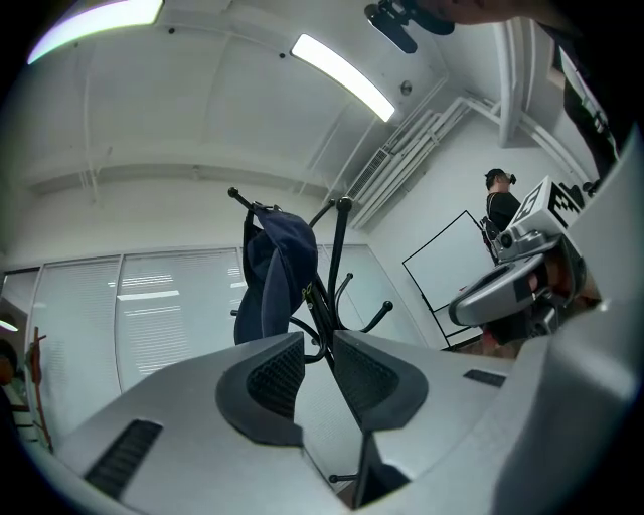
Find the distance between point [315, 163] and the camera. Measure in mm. 1928
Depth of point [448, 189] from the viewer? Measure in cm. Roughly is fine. 177
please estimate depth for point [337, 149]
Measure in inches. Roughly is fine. 74
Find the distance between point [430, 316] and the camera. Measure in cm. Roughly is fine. 203
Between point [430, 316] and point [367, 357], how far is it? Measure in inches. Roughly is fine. 108
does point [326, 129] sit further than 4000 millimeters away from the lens No.
